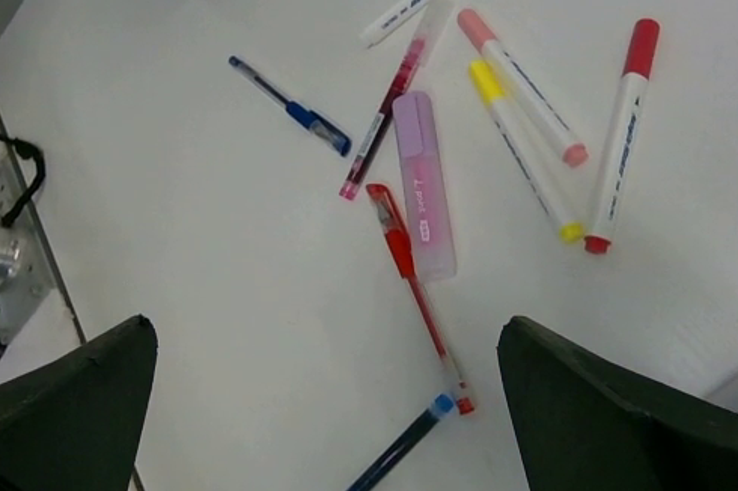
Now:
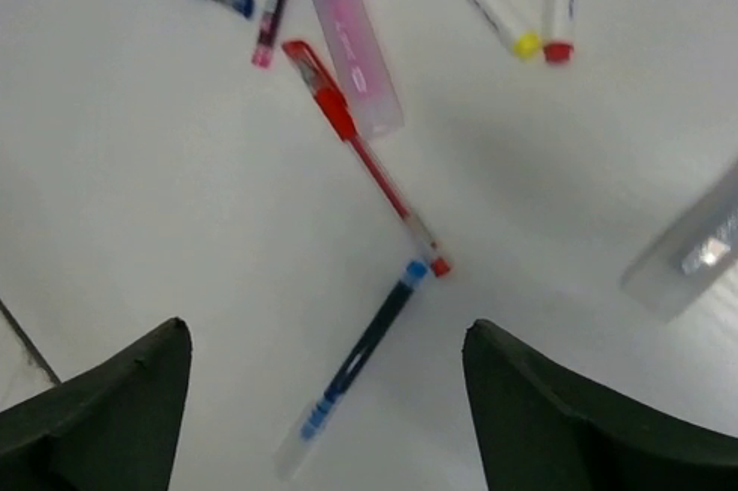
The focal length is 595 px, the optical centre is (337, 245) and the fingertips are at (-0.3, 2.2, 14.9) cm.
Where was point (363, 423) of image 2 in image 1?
out of view
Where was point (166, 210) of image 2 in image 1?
[240, 299]
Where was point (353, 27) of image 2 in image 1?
[428, 186]
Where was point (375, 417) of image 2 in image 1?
out of view
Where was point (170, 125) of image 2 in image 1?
[260, 229]
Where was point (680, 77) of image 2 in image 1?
[698, 289]
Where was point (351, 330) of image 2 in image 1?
[378, 444]
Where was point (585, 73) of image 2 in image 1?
[617, 266]
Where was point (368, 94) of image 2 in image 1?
[430, 243]
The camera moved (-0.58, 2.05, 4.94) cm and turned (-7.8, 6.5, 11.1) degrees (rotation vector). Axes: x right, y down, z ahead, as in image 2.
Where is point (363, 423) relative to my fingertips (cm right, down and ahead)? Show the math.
Same point in image 1: out of view, so can't triangulate
Estimated depth ≈ 30.3 cm
Right of the camera = (x - centre x) · depth / focal length = (363 - 337) · 30.3 / 595 = 1.3 cm
Down from the camera = (y - centre y) · depth / focal length = (423 - 245) · 30.3 / 595 = 9.1 cm
From the fingertips = (right, down, depth) - fingertips = (1.3, 9.1, 30.3) - (-0.3, 2.2, 14.9) = (1.6, 6.9, 15.4) cm
If I closed now, would that point be between the fingertips? no
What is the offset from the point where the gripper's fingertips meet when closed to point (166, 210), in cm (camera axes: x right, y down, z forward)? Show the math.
Same point in image 1: (240, 299)
Lens distortion: small
With the camera's turn undone = (240, 299) rotated by (7.8, -6.5, -11.1) degrees = (175, 243)
Parallax in y = 243 - 210 = 33 px
Pixels from centre = 243 - 245 = -2 px
Depth = (focal length · move down - pixels from centre · move ahead) / parallax = (595 · 2.05 - (-2) · 4.94) / 33 = (1219.75 - (-9.88)) / 33 = 1229.63 / 33 = 37.3 cm
Right of the camera = (x - centre x) · depth / focal length = (166 - 337) · 37.3 / 595 = -10.7 cm
Down from the camera = (y - centre y) · depth / focal length = (210 - 245) · 37.3 / 595 = -2.2 cm
From the fingertips = (right, down, depth) - fingertips = (-10.7, -2.2, 37.3) - (-0.3, 2.2, 14.9) = (-10.4, -4.4, 22.4) cm
If I closed now, would that point be between the fingertips? no
